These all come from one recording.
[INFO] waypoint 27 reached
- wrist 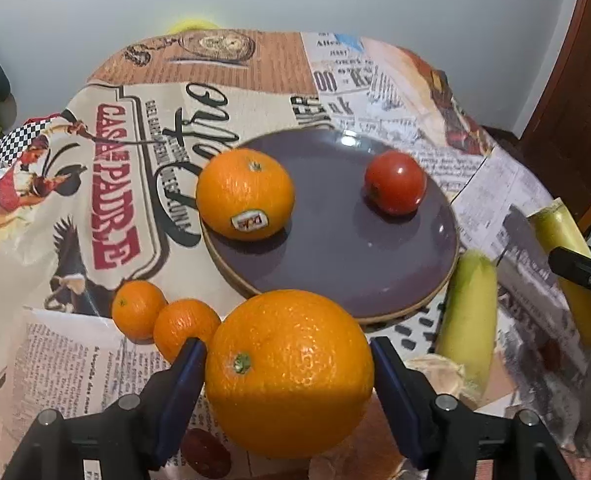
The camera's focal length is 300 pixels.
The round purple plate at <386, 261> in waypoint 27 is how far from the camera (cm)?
Its depth is about 20.4 centimetres.
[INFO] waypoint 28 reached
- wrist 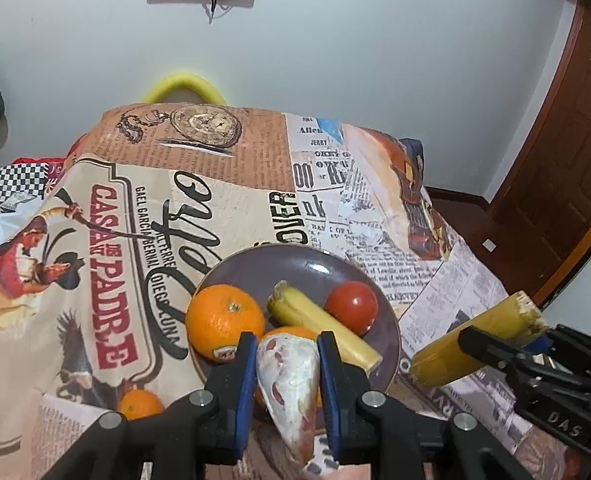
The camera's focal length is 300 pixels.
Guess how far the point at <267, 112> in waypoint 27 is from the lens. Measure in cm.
Roughly 36.0 centimetres.
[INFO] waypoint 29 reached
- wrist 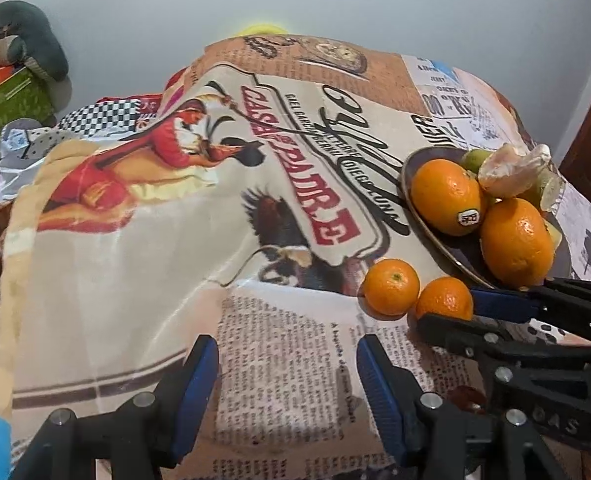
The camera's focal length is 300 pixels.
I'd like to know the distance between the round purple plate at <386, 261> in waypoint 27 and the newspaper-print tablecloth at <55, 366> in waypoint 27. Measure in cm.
Close to 22.9 centimetres.
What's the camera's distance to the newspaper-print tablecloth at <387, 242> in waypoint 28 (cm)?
Approximately 43.0 centimetres.
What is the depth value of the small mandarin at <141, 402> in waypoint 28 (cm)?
The camera is 16.8 centimetres from the small mandarin at <141, 402> in waypoint 28.
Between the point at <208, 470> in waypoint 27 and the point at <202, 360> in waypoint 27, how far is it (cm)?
That's roughly 6.3 centimetres.
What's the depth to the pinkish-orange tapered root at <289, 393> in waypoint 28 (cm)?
Somewhere near 9.2 centimetres.
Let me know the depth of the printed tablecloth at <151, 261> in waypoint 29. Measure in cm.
It's 16.7 centimetres away.
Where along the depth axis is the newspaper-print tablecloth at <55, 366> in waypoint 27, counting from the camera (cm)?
That's 12.7 centimetres.
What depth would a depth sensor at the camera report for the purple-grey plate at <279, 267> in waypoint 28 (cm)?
Around 31.2 centimetres.
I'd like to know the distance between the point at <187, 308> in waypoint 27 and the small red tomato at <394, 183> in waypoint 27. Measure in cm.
I'd say 16.1 centimetres.
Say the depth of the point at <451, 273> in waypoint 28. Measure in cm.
Looks like 38.5 centimetres.
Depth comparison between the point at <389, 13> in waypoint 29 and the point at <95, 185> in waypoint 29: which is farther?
The point at <389, 13> in waypoint 29, by depth.
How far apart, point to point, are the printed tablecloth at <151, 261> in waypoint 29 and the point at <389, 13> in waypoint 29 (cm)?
It comes to 136.6 centimetres.
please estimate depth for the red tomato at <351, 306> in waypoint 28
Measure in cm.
Depth: 25.6 centimetres.
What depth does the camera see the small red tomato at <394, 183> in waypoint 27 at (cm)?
It's about 20.8 centimetres away.
